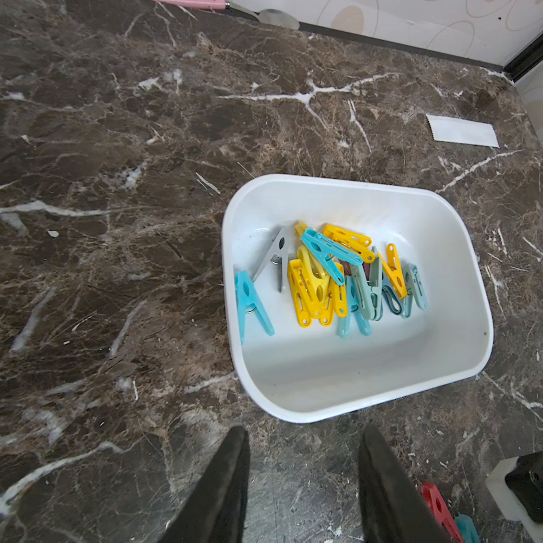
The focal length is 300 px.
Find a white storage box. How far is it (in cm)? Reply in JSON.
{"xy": [311, 376], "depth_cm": 26.2}
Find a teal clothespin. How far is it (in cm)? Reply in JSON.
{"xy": [245, 291], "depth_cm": 25.0}
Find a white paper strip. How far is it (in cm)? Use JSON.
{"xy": [456, 130], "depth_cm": 45.9}
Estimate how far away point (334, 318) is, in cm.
28.9
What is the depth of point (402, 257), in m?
0.345
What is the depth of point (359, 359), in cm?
28.8
